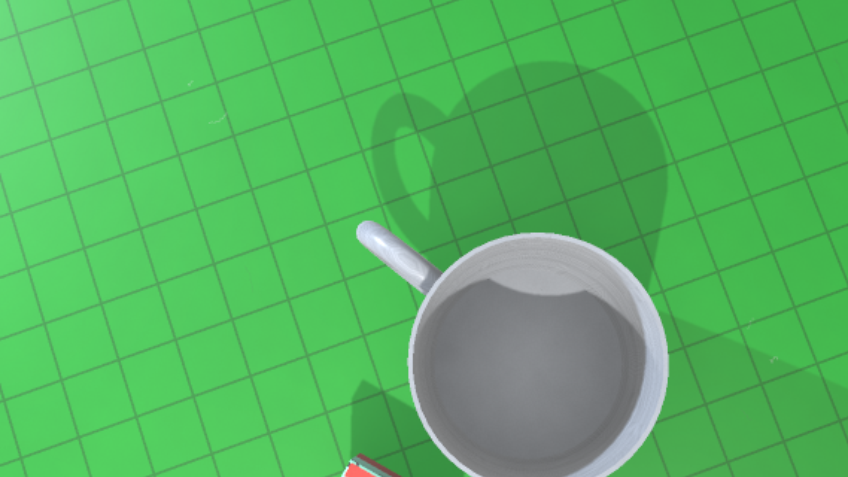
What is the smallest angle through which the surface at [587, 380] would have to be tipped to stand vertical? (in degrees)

90

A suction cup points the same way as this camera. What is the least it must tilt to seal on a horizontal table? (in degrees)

8

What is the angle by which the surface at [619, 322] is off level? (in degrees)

83

